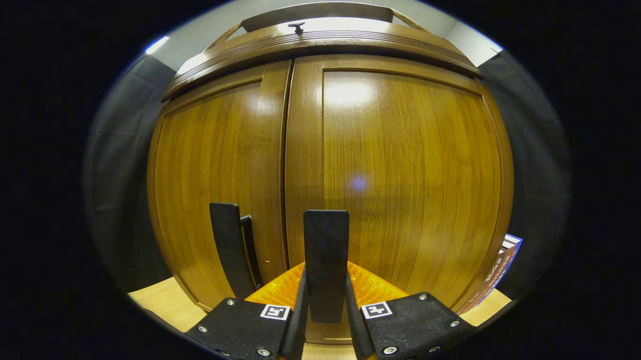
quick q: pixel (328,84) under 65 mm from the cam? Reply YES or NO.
NO
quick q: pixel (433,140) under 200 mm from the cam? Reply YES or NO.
YES
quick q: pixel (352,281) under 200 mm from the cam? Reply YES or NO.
YES
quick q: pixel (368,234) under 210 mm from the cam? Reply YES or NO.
YES
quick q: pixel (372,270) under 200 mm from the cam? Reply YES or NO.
YES
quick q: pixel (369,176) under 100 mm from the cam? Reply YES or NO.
NO
